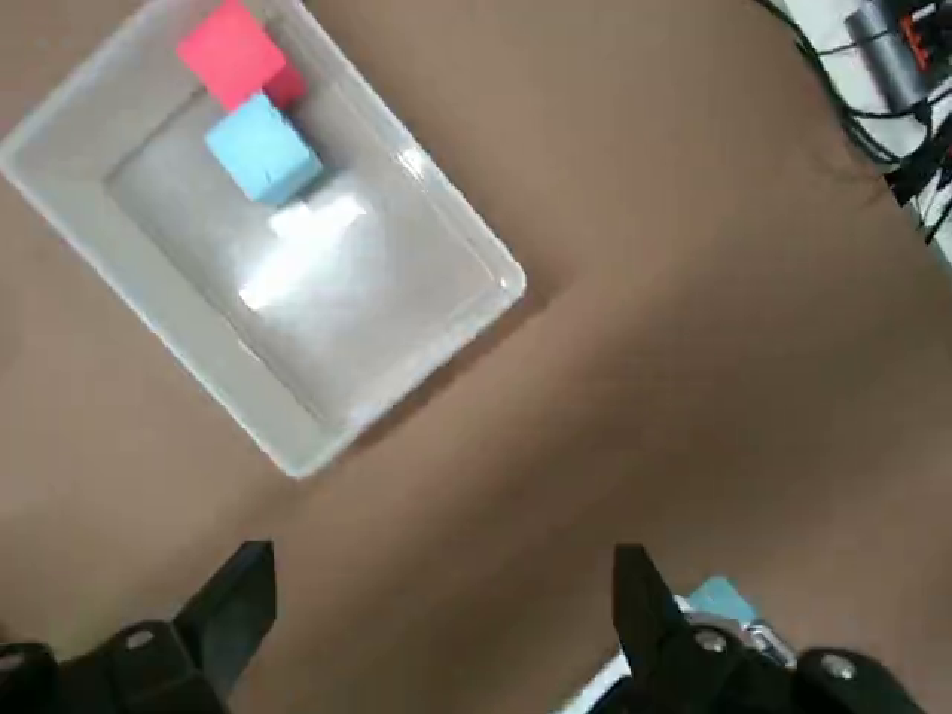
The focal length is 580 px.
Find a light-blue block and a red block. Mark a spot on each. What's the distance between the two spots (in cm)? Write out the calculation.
Light-blue block: at (262, 152), depth ≈ 44.8 cm
Red block: at (229, 52), depth ≈ 43.4 cm
Offset in the image plane ≈ 7.4 cm
Depth offset = 44.8 - 43.4 = 1.4 cm
Straight-line distance = √(offset in the image plane² + depth offset²) = √(7.4² + 1.4²) = 7.5 cm
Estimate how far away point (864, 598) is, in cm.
57.8
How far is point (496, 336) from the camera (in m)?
0.533
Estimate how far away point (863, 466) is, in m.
0.557
